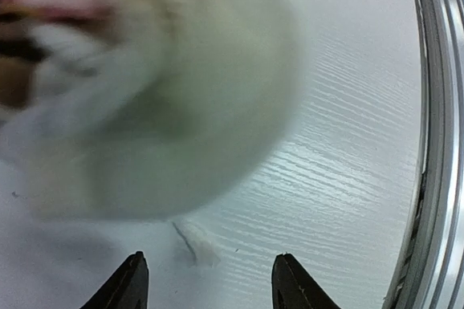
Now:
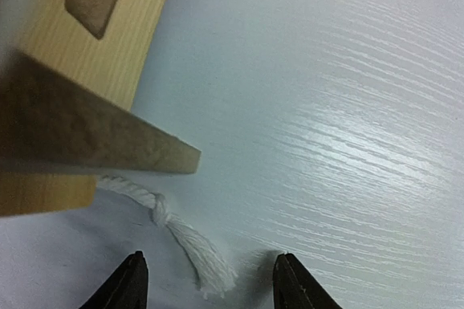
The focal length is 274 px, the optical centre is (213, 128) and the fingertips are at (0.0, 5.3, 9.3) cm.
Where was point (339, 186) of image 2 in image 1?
[290, 193]
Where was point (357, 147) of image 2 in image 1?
[303, 167]
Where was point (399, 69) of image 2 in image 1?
[336, 114]
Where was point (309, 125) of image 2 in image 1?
[270, 152]
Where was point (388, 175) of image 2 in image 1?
[324, 187]
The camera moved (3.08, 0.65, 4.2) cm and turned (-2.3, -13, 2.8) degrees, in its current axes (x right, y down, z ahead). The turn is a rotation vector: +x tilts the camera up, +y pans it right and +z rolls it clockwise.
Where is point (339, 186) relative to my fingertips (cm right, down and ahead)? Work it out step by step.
In image 1: (290, 193)
Lens distortion: too large to triangulate
Depth ~ 10.0 cm
Right of the camera ~ 5.0 cm
Down from the camera ~ 2.3 cm
Offset = (right, down, depth) - fingertips = (5.0, 2.3, 10.0) - (0.0, 5.3, 9.3) = (5.0, -3.0, 0.7) cm
Is that point where the fingertips would close? no
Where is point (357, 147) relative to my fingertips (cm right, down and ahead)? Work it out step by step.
In image 1: (303, 167)
Lens distortion: too large to triangulate
Depth ~ 10.1 cm
Right of the camera ~ 5.9 cm
Down from the camera ~ 0.8 cm
Offset = (right, down, depth) - fingertips = (5.9, 0.8, 10.1) - (0.0, 5.3, 9.3) = (5.9, -4.5, 0.8) cm
Is that point where the fingertips would close? no
